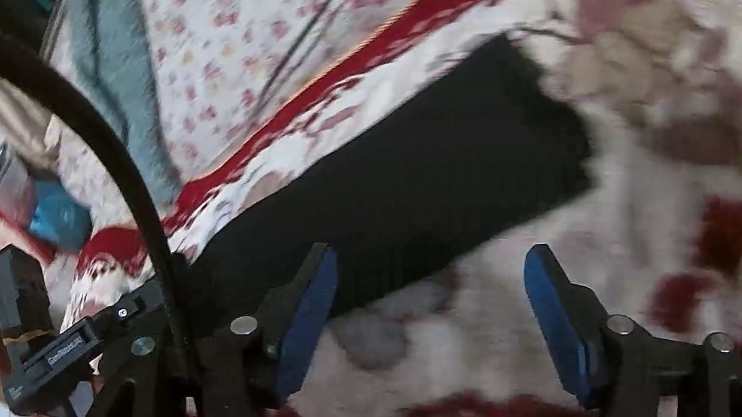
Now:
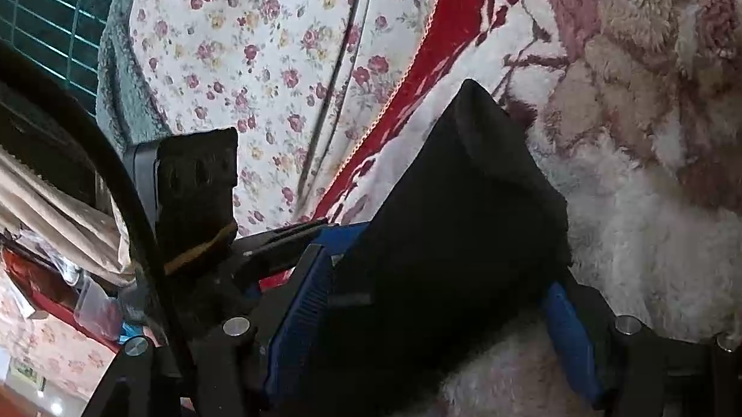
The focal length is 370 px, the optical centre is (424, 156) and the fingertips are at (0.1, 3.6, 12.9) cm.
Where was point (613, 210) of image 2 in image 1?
[605, 150]
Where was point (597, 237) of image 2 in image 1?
[591, 166]
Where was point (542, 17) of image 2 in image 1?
[561, 3]
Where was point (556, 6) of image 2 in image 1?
out of view
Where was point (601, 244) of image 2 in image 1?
[594, 170]
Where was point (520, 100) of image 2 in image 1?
[534, 59]
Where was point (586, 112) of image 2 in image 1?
[591, 80]
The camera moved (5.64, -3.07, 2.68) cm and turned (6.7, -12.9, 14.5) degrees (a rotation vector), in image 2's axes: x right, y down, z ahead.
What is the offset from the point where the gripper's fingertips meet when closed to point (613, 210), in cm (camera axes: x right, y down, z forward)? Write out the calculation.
Match in image 1: (605, 150)
Lens distortion: large, but it has little effect on this depth
With the camera's turn undone = (605, 150) rotated by (-6.7, 12.9, -14.5) degrees = (719, 132)
Disparity in x = 719 − 613 = 106 px
Pixels from centre = 719 − 424 = 295 px
Depth = (focal length × move right − pixels from centre × move ahead) / disparity = (370 × 5.64 − 295 × 2.68) / 106 = (2086.8 − 790.6) / 106 = 1296.2 / 106 = 12.2 cm
Right of the camera ≈ 6.9 cm
Down from the camera ≈ 2.0 cm
From the fingertips = (right, down, depth) − fingertips = (6.9, 2.0, 12.2) − (0.1, 3.6, 12.9) = (6.8, -1.6, -0.7) cm
Would the fingertips close on that exact spot? no
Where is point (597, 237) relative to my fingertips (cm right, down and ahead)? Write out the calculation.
Match in image 1: (591, 166)
Lens distortion: large, but it has little effect on this depth
With the camera's turn undone = (591, 166) rotated by (-6.7, 12.9, -14.5) degrees = (707, 154)
Disparity in x = 707 − 597 = 110 px
Pixels from centre = 707 − 424 = 283 px
Depth = (focal length × move right − pixels from centre × move ahead) / disparity = (370 × 5.64 − 283 × 2.68) / 110 = (2086.8 − 758.44) / 110 = 1328.36 / 110 = 12.1 cm
Right of the camera ≈ 6.2 cm
Down from the camera ≈ 2.9 cm
From the fingertips = (right, down, depth) − fingertips = (6.2, 2.9, 12.1) − (0.1, 3.6, 12.9) = (6.1, -0.7, -0.8) cm
Would the fingertips close on that exact spot? no
